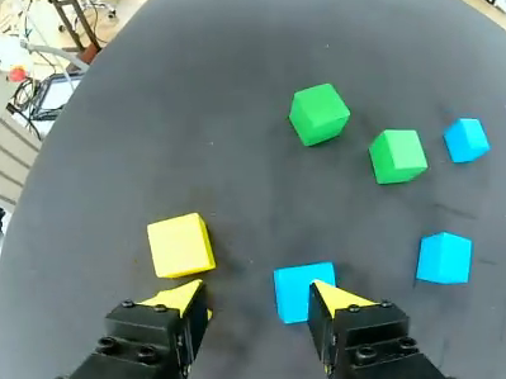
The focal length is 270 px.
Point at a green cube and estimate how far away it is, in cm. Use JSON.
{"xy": [318, 113], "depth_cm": 16.9}
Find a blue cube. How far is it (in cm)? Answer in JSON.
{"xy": [445, 252], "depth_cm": 14.4}
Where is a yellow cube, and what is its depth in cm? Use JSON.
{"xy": [178, 240], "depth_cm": 13.5}
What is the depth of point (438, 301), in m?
0.158
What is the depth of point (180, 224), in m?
0.137
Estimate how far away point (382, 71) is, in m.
0.224
